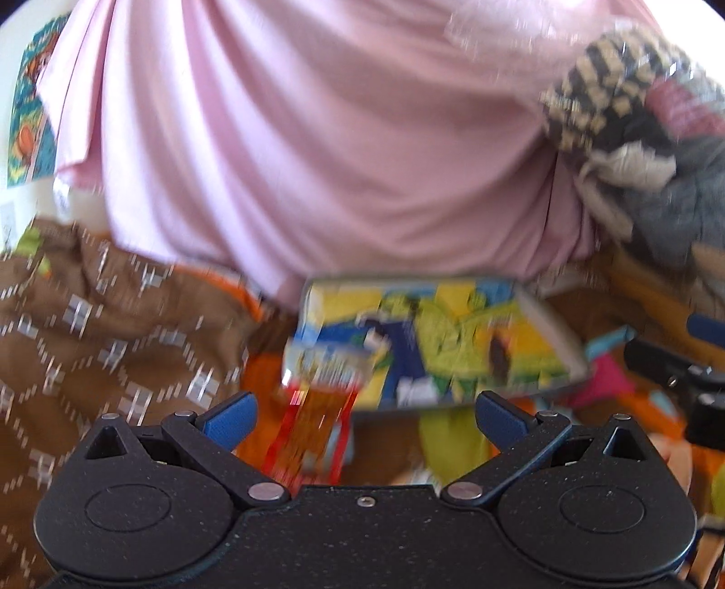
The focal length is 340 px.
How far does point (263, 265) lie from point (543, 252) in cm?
48.2

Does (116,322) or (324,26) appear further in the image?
(324,26)

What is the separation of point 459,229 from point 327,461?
0.398 metres

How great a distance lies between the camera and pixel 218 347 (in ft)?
1.015

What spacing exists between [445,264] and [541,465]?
47.6 centimetres

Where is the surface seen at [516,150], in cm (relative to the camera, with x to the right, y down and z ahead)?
(25.5, -27.7, 48.8)

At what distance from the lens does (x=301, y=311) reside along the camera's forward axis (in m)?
0.439

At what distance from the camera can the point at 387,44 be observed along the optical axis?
0.403 metres

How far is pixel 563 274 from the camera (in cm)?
51.4

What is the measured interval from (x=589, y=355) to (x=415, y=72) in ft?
1.578

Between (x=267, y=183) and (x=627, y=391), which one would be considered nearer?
(x=627, y=391)

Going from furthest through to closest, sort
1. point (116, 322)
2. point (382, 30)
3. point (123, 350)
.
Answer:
point (382, 30), point (123, 350), point (116, 322)

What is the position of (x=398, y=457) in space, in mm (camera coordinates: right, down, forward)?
(32, 141, 307)

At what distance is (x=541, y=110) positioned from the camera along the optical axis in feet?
1.234

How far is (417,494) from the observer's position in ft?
0.202

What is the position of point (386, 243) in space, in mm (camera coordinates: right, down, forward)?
(30, -103, 493)

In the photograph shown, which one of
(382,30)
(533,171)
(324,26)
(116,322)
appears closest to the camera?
(116,322)

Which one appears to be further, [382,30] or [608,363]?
[382,30]

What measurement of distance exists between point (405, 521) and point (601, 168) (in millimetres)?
501

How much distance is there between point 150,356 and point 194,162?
0.269 meters

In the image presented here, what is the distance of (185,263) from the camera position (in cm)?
43.8

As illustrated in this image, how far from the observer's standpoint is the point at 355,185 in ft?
1.539

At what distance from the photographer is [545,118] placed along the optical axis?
14.88 inches
